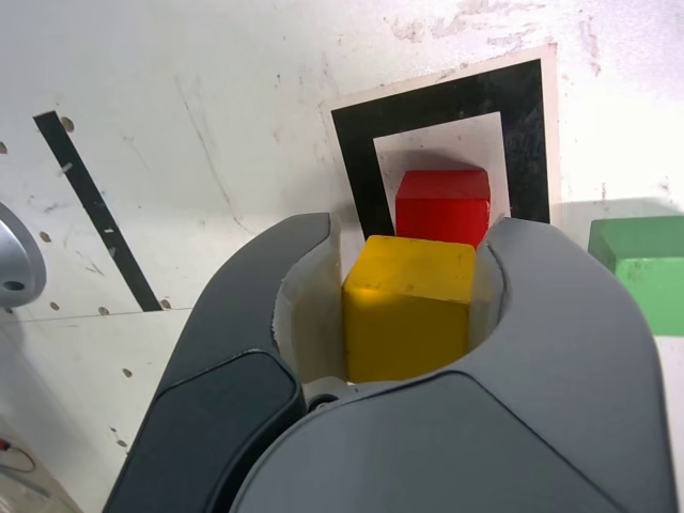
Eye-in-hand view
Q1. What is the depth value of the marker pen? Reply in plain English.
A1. There isn't a marker pen in this view.

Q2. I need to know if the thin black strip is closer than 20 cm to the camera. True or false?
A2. False

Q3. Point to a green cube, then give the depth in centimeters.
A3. (643, 261), 17.1 cm

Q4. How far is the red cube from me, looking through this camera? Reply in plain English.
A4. Somewhere near 17.9 cm.

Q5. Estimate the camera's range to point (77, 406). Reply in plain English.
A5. Roughly 41.9 cm from the viewpoint.

